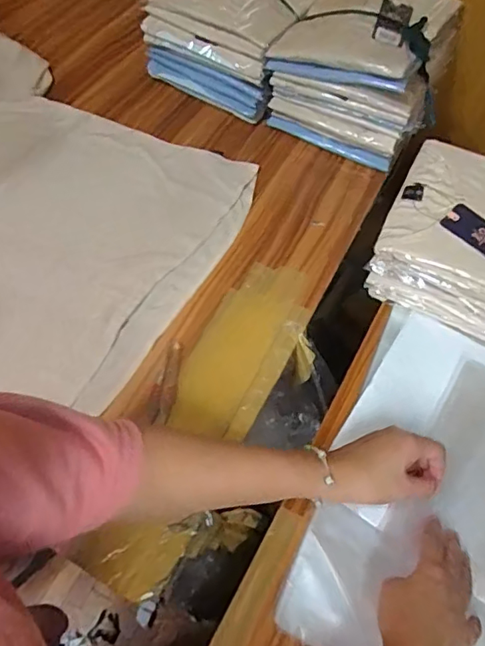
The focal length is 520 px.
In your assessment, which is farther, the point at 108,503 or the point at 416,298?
the point at 416,298

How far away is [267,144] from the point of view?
0.823 m

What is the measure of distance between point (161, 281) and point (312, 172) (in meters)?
0.304

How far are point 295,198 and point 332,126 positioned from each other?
134 mm

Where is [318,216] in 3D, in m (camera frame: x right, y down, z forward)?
(0.111, -0.156, 0.741)

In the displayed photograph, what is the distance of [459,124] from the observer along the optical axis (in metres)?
0.934

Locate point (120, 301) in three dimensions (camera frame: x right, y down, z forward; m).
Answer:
(-0.154, -0.029, 0.660)

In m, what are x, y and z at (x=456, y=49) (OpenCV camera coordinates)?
(0.359, -0.459, 0.825)

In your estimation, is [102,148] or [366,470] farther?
[102,148]

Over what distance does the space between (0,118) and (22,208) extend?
0.203 m

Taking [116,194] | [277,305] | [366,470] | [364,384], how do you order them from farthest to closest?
[116,194]
[277,305]
[364,384]
[366,470]

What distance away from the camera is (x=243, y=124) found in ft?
2.779

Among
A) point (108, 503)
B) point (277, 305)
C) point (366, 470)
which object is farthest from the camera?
point (277, 305)

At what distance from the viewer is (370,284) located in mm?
652

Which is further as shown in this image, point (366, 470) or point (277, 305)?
point (277, 305)

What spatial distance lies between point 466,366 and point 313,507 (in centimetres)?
24.3

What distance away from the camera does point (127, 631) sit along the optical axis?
126.2 centimetres

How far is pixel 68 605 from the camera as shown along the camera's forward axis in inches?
50.07

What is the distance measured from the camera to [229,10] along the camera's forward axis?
75.5 cm

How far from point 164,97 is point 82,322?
0.451 metres

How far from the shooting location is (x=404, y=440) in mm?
493

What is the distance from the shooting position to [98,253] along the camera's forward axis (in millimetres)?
699

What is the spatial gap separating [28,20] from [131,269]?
65.5 cm
